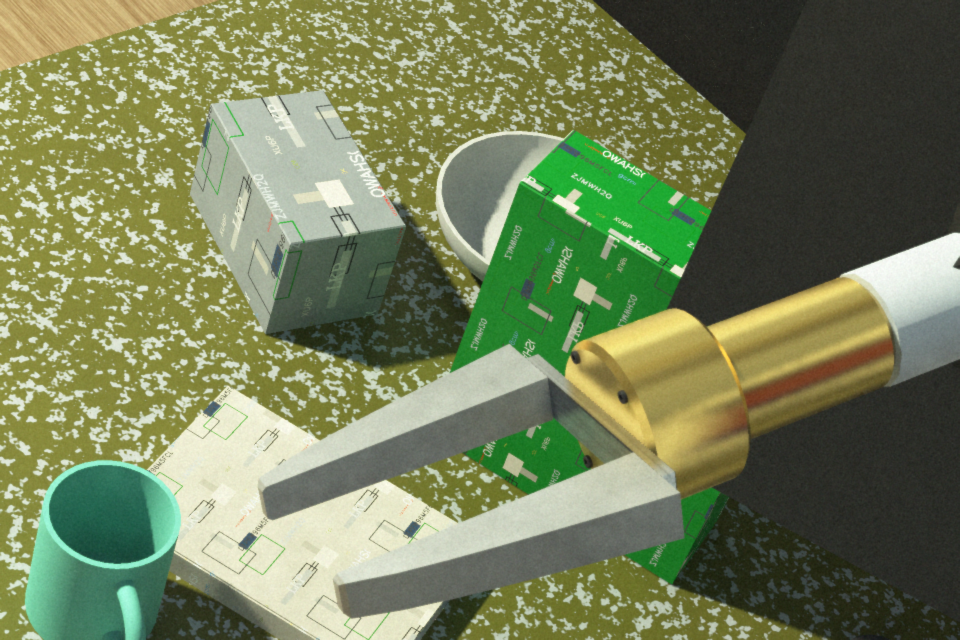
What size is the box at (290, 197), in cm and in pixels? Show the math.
Real size ≈ 14.9 cm
Edges: (238, 100), (355, 317)
Size in the image = √((355 - 238)² + (317 - 100)²) = 247 px
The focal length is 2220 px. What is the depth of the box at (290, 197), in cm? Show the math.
Distance = focal length · real size / size in the image = 2220 · 14.9 / 247 = 133.9 cm
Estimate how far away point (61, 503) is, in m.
1.134
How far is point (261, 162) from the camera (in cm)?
131.9
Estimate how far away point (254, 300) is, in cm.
133.5
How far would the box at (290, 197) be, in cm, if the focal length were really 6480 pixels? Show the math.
Distance = focal length · real size / size in the image = 6480 · 14.9 / 247 = 390.9 cm
